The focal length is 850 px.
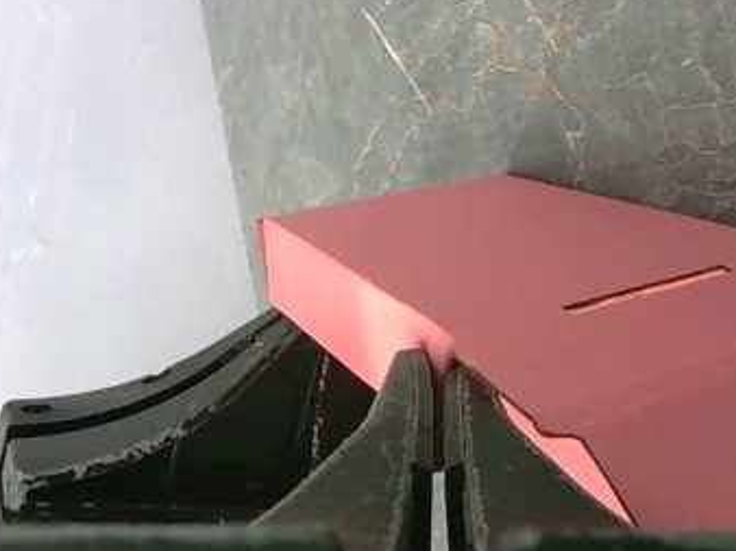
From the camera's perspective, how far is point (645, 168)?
0.20 metres

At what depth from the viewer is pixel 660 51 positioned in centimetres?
18.7

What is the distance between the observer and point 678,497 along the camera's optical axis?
0.10 m

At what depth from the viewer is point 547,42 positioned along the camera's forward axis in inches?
9.04

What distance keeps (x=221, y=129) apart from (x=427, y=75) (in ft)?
1.50

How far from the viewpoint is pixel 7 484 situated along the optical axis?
0.683ft

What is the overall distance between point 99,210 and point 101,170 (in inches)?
1.27

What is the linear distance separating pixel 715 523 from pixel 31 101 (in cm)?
68.6

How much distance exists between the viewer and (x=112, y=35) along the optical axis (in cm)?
70.2

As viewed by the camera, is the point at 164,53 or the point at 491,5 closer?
the point at 491,5

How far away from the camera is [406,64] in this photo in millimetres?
322

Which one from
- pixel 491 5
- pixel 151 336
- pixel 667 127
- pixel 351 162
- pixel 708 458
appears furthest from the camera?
pixel 151 336

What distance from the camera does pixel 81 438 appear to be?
0.732 ft

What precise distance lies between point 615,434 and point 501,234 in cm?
9.5

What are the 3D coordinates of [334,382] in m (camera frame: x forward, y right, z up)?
(0.247, -0.009, -0.031)

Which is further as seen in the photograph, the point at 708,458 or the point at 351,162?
the point at 351,162

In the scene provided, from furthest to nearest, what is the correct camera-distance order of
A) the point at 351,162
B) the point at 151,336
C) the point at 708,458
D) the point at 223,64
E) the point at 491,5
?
the point at 151,336 > the point at 223,64 > the point at 351,162 > the point at 491,5 > the point at 708,458

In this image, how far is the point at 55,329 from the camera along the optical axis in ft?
2.38

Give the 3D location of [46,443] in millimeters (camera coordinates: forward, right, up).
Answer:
(220, -79, -42)

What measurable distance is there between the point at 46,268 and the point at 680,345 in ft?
2.19

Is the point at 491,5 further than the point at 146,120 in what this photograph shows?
No

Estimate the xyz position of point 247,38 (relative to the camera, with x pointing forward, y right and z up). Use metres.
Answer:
(0.544, -0.075, 0.150)

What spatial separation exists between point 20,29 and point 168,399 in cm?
53.5
